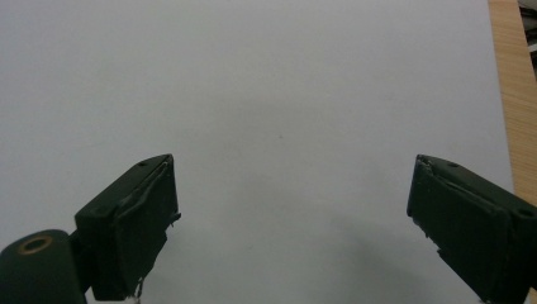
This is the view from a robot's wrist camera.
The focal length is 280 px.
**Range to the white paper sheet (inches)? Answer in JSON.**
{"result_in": 6.1}

